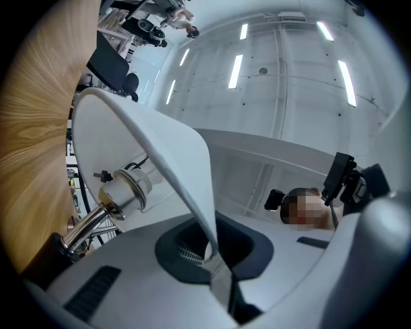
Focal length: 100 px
How far is the spot at x=219, y=187 away from the spot at x=166, y=91, in cm? -> 529 cm
What is the distance between the camera and the spot at x=166, y=91, in cm? -> 416 cm
Could you tell me how far apart the spot at x=216, y=101 and the spot at x=150, y=95 really are, in cm? -> 355 cm
